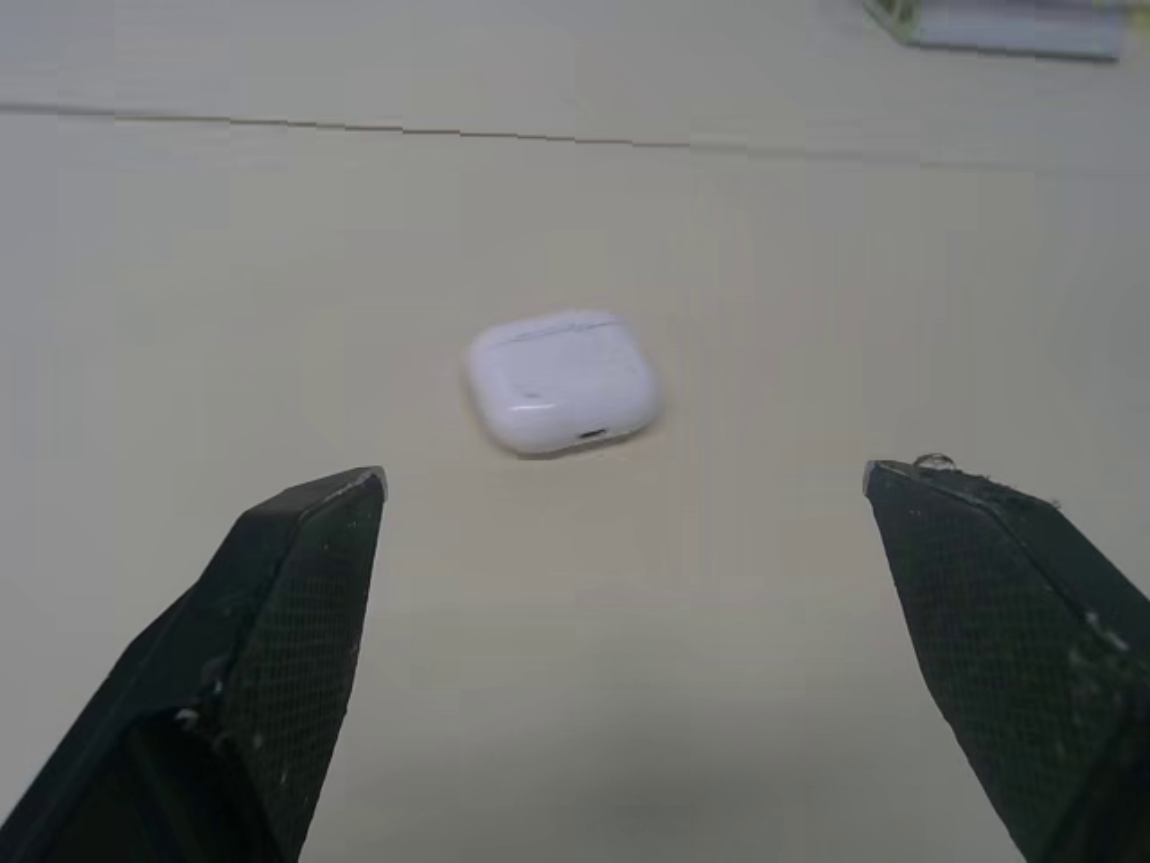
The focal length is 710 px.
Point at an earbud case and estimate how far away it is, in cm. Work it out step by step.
Location: (561, 382)
Endpoints: (475, 402), (646, 361)
Size in pixels = √((646 − 475)² + (402 − 361)²) = 176 px
Actual size ≈ 5.3 cm
Depth = focal length × actual size / size in pixels = 710 × 5.3 / 176 = 21.4 cm
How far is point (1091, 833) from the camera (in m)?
0.06
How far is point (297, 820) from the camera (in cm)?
6.8
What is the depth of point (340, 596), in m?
0.08
